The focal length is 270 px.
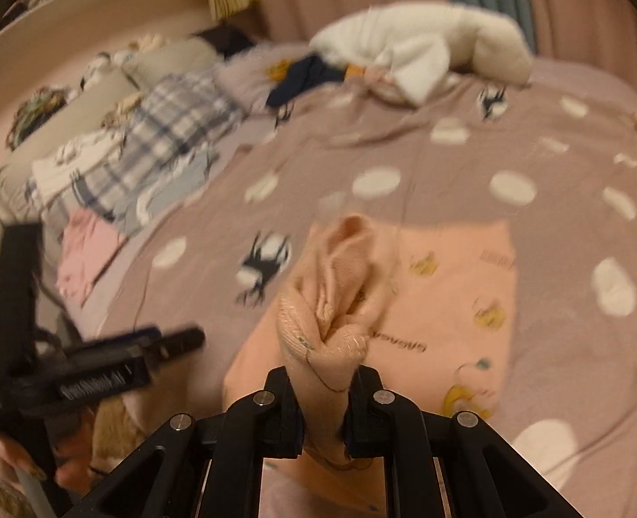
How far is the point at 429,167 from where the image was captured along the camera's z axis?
0.355 metres

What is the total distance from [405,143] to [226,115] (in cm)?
64.6

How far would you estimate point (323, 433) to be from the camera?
72 mm

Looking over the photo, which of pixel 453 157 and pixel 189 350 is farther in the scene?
pixel 453 157

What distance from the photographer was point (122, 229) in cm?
51.9

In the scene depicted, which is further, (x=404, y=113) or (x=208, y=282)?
(x=404, y=113)

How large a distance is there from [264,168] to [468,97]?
442mm

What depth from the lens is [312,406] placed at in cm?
7.1

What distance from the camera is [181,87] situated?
71.6 cm

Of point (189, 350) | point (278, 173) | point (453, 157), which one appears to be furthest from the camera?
point (278, 173)

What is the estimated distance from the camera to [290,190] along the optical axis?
0.404m

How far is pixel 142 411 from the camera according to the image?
0.210 metres

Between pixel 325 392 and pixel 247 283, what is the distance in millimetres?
236

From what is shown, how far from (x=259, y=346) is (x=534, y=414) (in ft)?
0.668

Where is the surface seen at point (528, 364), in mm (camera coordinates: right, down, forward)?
(156, 75, 147)

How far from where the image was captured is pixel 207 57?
899 mm

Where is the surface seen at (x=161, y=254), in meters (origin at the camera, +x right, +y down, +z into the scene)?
(-0.258, -0.010, 0.401)
